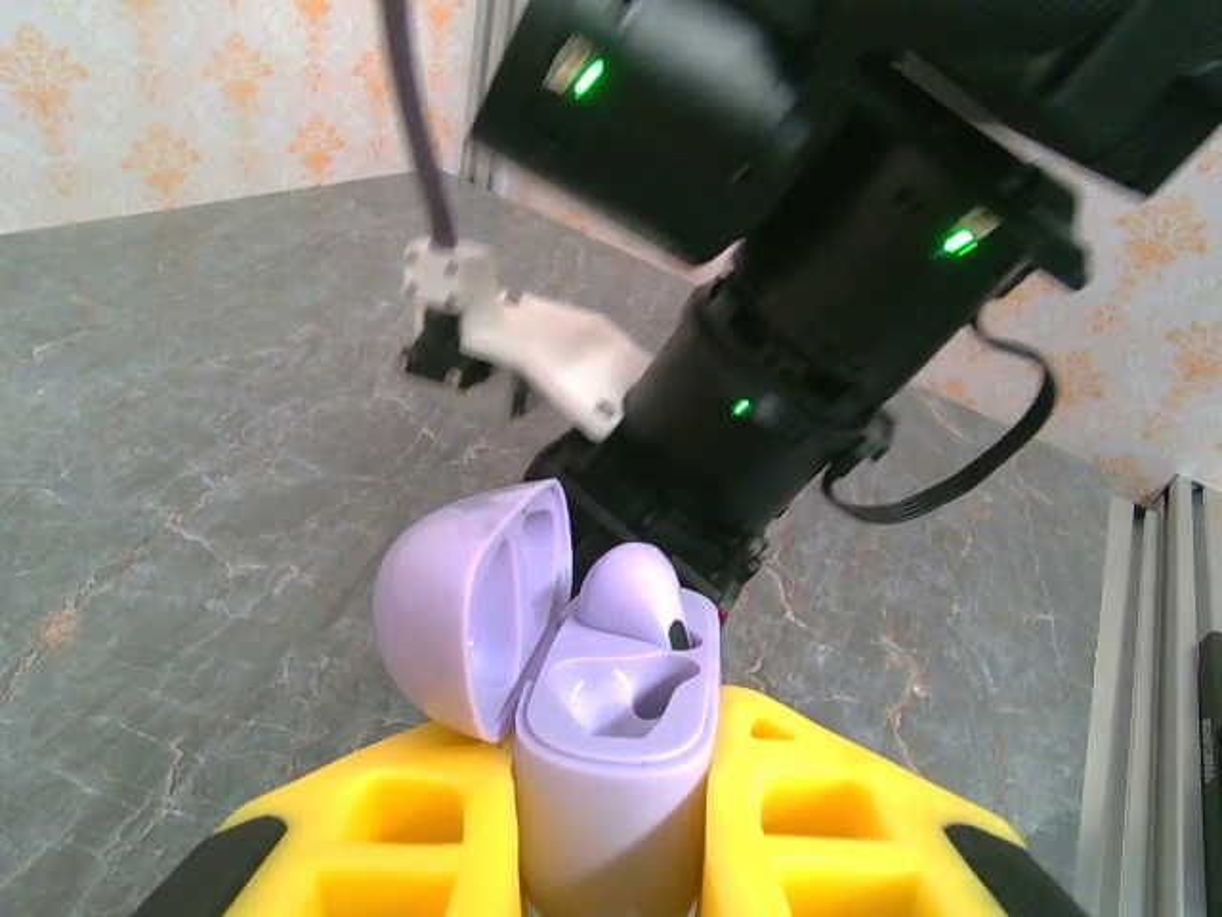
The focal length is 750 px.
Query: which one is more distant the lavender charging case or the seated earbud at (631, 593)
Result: seated earbud
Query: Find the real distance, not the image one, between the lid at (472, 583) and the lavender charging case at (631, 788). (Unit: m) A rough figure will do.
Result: 0.02
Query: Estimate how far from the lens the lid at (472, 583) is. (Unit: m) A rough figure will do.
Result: 0.07
